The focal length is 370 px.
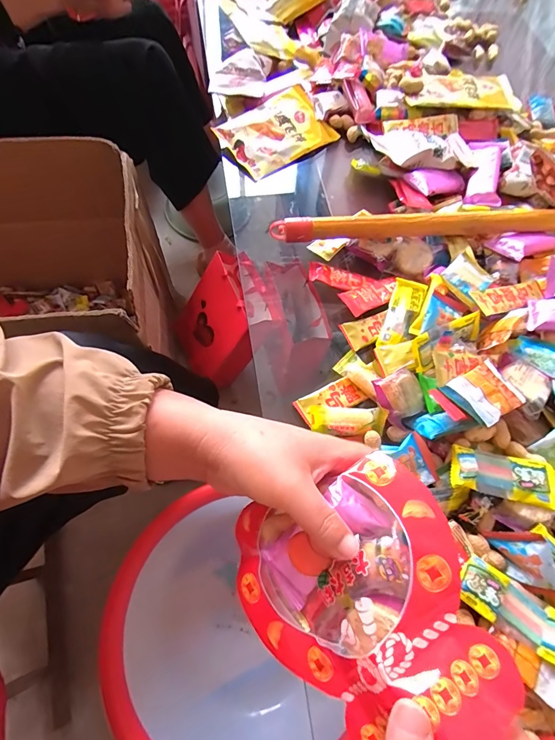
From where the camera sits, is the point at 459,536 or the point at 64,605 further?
the point at 64,605

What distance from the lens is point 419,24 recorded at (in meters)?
0.616

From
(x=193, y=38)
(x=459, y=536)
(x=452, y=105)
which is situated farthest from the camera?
(x=193, y=38)

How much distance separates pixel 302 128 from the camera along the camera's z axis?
51.2 centimetres

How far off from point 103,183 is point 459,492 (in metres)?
0.761

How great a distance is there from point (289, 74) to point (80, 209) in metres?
0.472

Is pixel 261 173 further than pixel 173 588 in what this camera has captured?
No

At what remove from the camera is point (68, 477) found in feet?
0.767

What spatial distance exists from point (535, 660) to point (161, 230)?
44.05 inches

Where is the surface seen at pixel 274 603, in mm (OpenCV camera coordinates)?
(-2, 164, 255)

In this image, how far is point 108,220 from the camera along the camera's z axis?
2.549ft

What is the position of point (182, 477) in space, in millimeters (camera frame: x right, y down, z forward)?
(-72, 81, 278)

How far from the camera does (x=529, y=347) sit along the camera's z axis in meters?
0.375

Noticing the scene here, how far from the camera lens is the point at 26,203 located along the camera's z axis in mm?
701

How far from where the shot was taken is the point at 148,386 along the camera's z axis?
0.849ft

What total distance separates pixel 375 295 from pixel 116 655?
1.724 ft

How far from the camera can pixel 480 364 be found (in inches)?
13.72

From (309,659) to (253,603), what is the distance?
50 millimetres

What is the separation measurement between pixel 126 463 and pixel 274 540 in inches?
4.64

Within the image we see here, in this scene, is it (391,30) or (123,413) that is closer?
(123,413)

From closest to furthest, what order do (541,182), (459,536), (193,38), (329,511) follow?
1. (329,511)
2. (459,536)
3. (541,182)
4. (193,38)

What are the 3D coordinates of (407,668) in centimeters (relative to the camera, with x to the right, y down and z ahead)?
(7.0, 16.0, 19.6)

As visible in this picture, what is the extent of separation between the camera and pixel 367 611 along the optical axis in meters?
0.211
